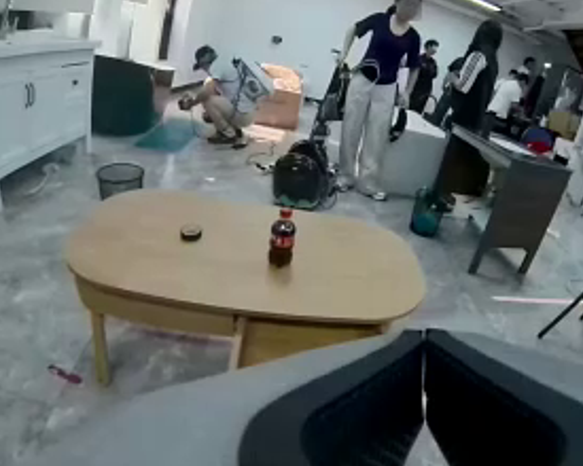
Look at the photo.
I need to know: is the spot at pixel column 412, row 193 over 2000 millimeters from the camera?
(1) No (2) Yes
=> (2) Yes
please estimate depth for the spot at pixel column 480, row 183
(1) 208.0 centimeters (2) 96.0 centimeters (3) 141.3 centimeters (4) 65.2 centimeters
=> (1) 208.0 centimeters
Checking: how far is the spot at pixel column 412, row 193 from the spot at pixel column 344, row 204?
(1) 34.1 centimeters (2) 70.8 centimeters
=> (2) 70.8 centimeters
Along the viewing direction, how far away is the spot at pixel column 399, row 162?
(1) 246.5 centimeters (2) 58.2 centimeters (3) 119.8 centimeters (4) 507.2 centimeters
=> (1) 246.5 centimeters
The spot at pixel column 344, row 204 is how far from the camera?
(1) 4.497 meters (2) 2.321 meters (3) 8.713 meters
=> (2) 2.321 meters
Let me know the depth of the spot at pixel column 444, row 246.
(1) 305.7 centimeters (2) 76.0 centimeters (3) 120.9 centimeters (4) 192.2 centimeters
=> (4) 192.2 centimeters
